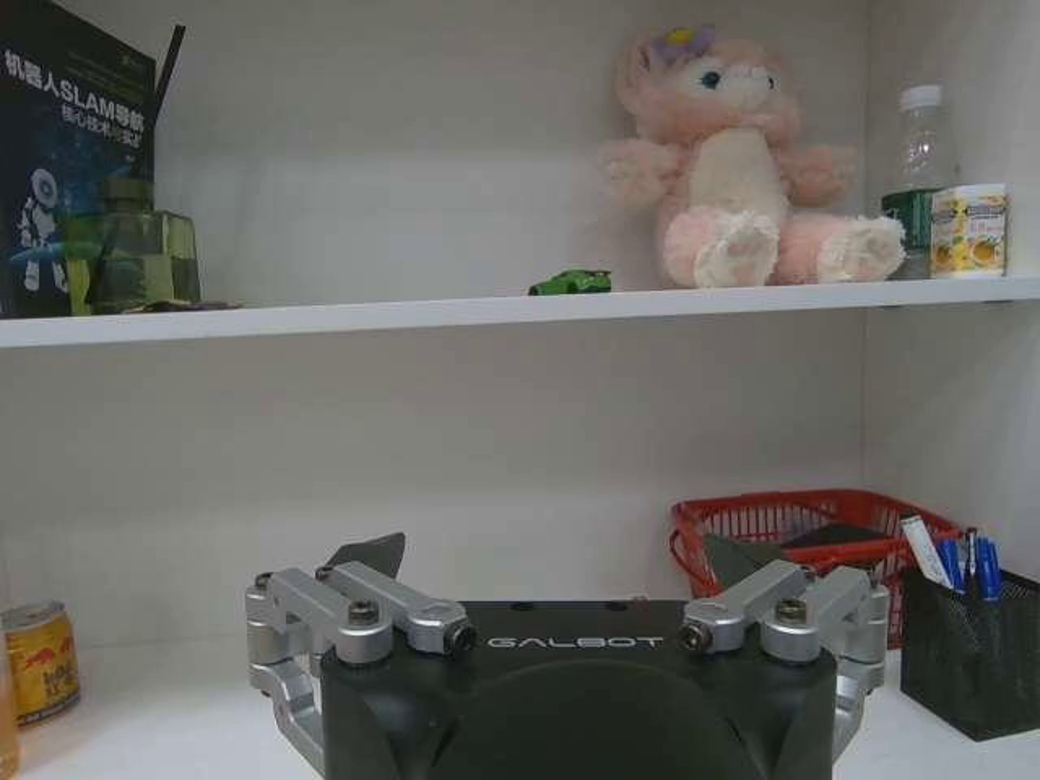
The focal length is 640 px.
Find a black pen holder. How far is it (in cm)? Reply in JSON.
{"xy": [970, 652], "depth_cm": 48.6}
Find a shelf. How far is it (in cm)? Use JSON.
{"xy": [408, 311], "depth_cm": 45.4}
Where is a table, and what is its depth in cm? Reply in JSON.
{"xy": [148, 740], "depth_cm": 53.3}
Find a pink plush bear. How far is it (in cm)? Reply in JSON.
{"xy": [735, 163], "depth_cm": 59.3}
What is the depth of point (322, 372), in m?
0.69
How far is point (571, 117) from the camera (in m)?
0.69
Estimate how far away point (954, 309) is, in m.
0.61
